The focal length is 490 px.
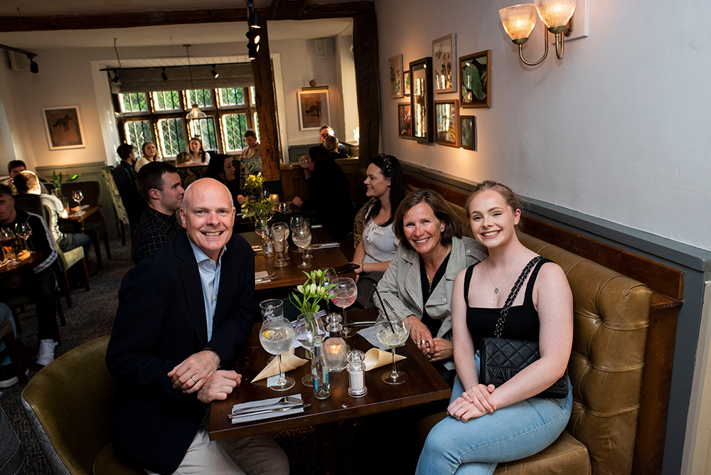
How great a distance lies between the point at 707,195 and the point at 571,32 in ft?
3.52

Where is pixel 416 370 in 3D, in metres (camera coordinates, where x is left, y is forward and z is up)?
(-0.22, 1.78, -0.48)

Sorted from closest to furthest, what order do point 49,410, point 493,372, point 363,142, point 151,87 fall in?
point 49,410 → point 493,372 → point 363,142 → point 151,87

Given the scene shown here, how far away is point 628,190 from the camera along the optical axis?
214 centimetres

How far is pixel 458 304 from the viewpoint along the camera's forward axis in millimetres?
2074

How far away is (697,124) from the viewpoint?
5.77 feet

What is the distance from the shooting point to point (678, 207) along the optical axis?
1.89m

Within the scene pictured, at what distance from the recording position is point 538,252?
2277 mm

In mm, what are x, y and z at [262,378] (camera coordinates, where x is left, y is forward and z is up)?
(333, 1762, -506)

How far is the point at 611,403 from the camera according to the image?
1.80 m

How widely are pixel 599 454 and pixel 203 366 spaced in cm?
150

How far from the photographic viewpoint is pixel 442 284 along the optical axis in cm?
242

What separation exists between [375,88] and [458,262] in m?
4.35

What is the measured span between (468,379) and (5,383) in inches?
136

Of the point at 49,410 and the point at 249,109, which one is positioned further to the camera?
the point at 249,109

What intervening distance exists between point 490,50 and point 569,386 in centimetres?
229

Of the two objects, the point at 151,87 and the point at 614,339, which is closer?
the point at 614,339

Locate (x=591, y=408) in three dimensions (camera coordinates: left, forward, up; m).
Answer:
(-0.89, 1.84, -0.64)

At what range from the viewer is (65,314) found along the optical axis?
5012mm

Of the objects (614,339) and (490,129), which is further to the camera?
(490,129)

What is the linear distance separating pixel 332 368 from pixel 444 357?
65 centimetres

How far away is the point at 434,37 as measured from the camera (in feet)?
14.2

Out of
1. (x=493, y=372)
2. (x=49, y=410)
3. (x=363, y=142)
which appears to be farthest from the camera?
(x=363, y=142)
